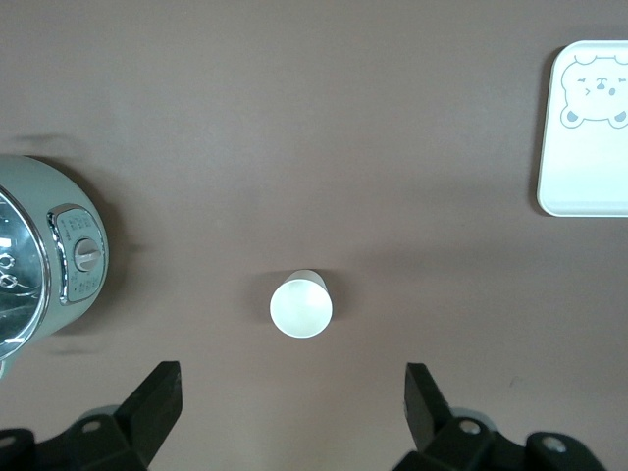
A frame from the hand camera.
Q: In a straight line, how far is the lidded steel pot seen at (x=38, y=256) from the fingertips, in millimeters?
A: ~391 mm
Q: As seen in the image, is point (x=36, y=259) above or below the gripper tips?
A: above
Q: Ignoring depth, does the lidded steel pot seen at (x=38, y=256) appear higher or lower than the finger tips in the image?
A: higher
